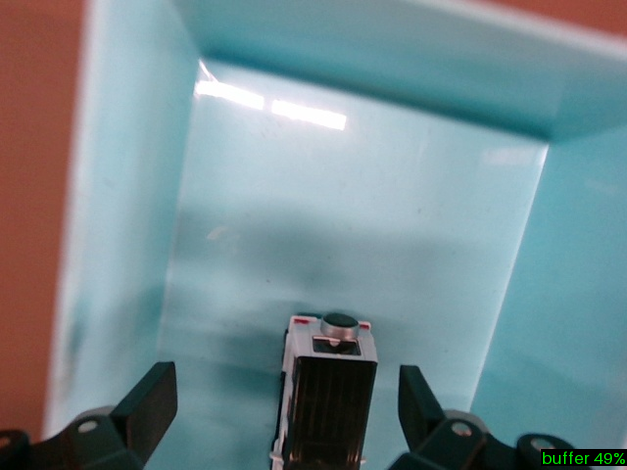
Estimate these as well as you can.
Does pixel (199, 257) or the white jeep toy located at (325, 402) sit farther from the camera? pixel (199, 257)
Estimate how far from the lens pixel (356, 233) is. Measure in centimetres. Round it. 24
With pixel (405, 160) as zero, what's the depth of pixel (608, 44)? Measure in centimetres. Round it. -10
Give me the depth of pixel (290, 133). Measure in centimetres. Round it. 23
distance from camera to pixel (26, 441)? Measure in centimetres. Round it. 10
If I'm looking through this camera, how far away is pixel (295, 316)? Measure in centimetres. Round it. 25
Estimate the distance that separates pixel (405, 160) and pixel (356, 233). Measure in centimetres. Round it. 5
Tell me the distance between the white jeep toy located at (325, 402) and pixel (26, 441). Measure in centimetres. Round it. 13
